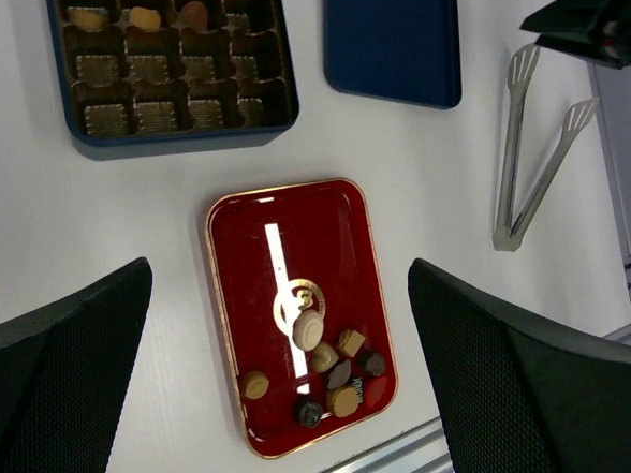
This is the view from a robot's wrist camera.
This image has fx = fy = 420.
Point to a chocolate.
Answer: (321, 367)
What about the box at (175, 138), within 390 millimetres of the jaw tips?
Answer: yes
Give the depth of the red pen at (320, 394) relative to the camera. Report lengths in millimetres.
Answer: not visible
